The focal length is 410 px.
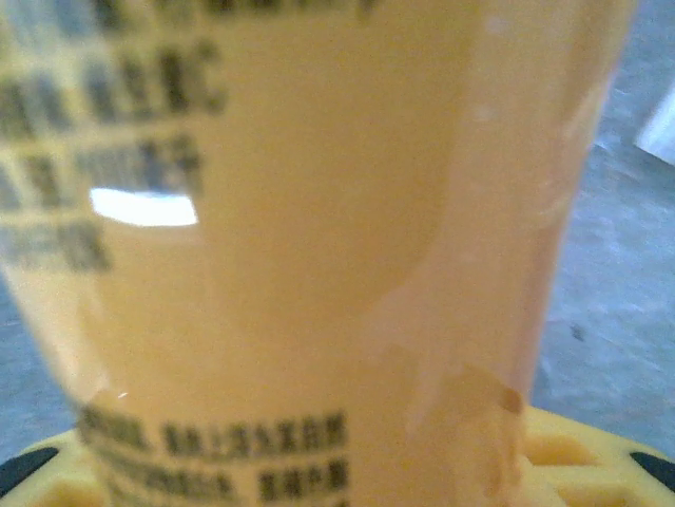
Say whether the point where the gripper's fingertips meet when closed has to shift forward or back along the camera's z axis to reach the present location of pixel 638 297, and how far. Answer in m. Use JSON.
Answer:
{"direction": "forward", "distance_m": 0.115}

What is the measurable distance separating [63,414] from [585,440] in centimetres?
39.5

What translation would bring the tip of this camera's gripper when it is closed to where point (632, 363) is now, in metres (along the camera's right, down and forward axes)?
(0.146, 0.022, 0.112)

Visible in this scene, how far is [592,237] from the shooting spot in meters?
0.219

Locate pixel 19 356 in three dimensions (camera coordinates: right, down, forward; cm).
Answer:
(-28.8, 9.5, 36.5)

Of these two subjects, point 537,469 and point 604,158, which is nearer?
point 537,469

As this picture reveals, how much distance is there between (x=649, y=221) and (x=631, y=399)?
0.091 m

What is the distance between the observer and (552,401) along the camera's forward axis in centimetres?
21.5

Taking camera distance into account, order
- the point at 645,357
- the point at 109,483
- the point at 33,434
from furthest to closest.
1. the point at 33,434
2. the point at 645,357
3. the point at 109,483

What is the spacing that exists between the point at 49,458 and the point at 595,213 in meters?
0.245

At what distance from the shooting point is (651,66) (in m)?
0.219

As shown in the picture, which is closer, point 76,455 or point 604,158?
point 76,455

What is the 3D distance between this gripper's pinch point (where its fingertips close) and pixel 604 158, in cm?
20.9

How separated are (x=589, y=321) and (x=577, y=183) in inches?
2.95

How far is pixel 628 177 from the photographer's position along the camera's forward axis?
21.6 cm

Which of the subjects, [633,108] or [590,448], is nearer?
[590,448]

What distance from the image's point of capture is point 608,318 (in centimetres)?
21.1

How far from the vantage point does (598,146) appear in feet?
0.732

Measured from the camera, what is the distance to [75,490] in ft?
0.183

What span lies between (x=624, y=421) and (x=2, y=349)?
0.482 meters

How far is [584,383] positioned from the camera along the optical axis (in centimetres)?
21.1

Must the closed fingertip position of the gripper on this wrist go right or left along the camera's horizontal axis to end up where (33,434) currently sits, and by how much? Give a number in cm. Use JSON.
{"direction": "left", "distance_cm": 26.1}

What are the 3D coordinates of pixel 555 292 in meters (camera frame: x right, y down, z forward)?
(0.115, 0.023, 0.221)

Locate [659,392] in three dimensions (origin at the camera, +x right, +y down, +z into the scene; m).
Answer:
(0.155, 0.070, 0.200)

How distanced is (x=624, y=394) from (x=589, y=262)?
0.068 metres

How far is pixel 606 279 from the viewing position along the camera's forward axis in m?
0.214

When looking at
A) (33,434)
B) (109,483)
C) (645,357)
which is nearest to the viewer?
(109,483)
